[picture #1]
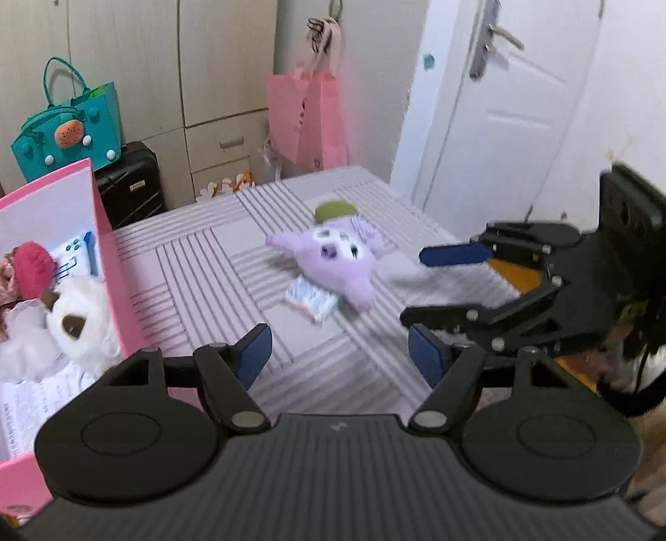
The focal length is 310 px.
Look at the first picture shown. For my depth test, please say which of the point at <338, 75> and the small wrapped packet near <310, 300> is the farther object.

The point at <338, 75>

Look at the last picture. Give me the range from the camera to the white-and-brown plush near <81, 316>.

0.163m

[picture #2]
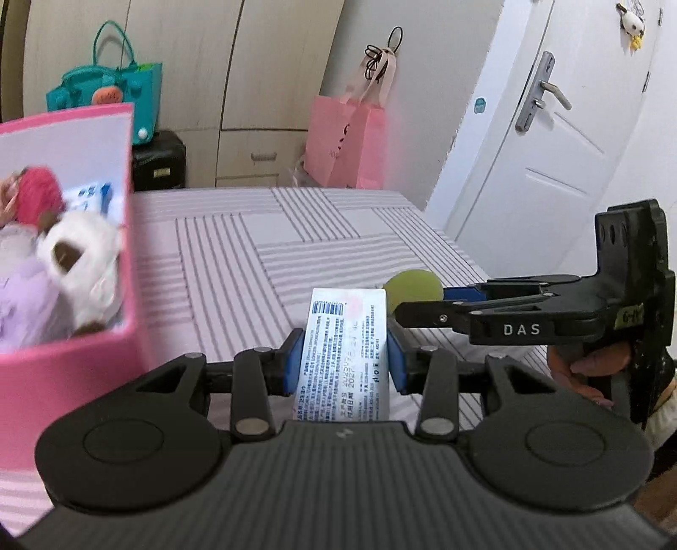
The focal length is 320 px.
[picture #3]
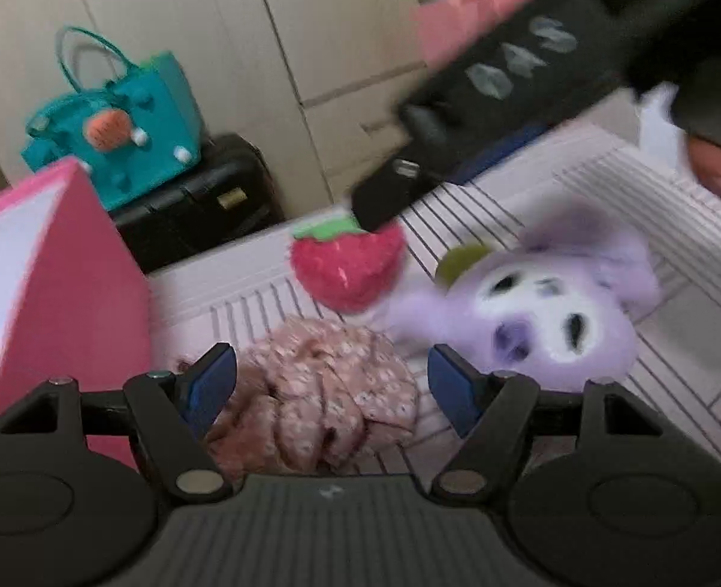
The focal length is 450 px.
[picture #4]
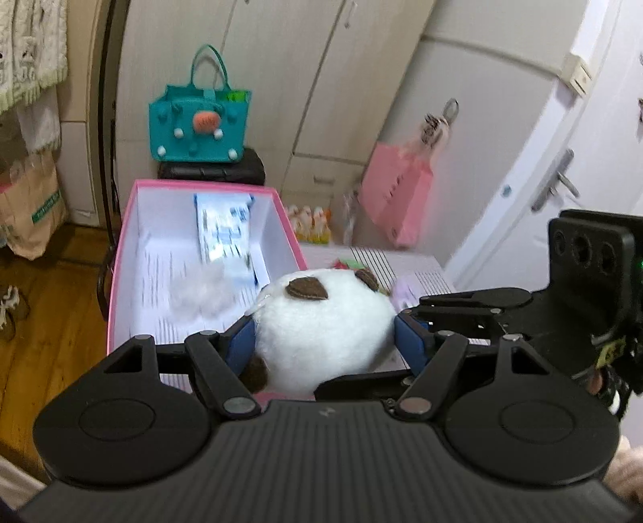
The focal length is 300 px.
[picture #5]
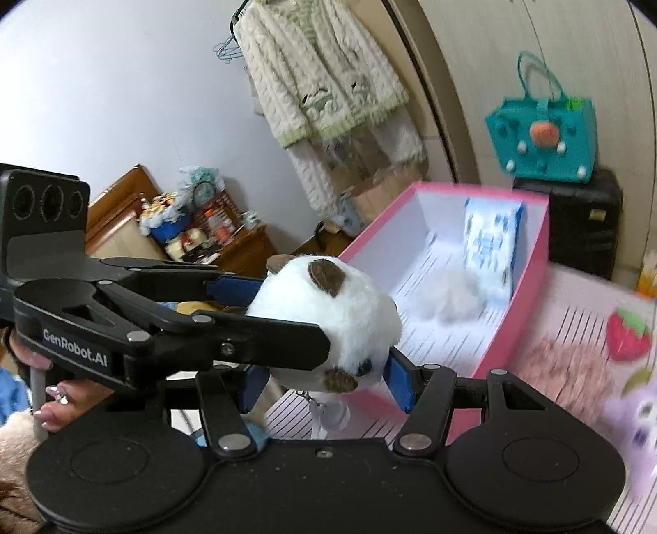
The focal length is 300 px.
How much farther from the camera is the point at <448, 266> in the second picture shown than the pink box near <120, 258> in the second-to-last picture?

0.114m

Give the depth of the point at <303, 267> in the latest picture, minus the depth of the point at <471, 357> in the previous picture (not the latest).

0.039m

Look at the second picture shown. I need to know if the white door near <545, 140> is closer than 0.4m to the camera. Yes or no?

No

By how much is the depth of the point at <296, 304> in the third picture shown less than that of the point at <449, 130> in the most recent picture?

0.810m

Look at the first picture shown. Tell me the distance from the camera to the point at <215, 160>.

1.060m

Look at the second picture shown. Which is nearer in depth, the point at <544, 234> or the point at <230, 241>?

The point at <230, 241>

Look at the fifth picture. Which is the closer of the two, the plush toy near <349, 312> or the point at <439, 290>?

The plush toy near <349, 312>

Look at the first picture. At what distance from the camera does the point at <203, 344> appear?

0.241m

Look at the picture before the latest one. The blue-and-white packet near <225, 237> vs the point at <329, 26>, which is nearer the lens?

The blue-and-white packet near <225, 237>

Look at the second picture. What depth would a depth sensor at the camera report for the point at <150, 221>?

0.278m

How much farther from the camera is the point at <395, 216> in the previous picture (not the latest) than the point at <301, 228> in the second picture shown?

0.611m

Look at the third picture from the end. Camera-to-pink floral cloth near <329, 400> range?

0.167m

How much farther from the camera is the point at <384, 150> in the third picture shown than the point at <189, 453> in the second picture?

1.027m

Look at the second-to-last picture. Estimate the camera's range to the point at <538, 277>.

0.954m

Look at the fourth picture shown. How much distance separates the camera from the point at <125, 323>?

0.251m

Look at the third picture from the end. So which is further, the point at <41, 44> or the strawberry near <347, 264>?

The point at <41, 44>

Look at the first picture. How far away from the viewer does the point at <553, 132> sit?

0.912m

